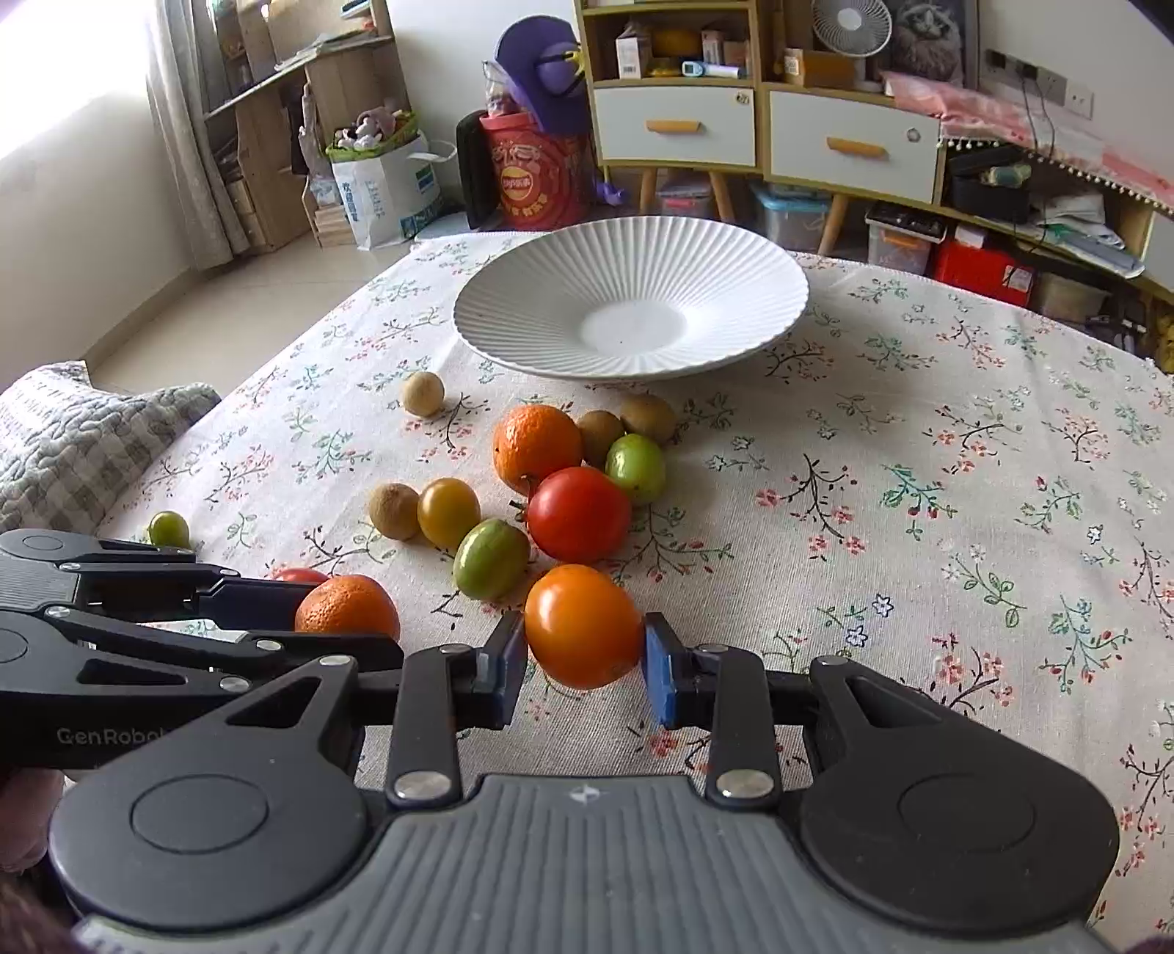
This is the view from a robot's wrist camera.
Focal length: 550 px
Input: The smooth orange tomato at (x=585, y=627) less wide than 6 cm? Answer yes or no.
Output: yes
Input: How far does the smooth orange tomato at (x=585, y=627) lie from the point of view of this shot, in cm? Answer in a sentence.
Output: The smooth orange tomato at (x=585, y=627) is at a depth of 13.4 cm.
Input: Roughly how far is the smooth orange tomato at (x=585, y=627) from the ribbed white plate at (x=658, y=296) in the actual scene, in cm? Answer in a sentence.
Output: The actual distance between the smooth orange tomato at (x=585, y=627) and the ribbed white plate at (x=658, y=296) is close to 27.3 cm.
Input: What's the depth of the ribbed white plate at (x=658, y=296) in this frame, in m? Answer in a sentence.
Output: The ribbed white plate at (x=658, y=296) has a depth from the camera of 0.344 m.
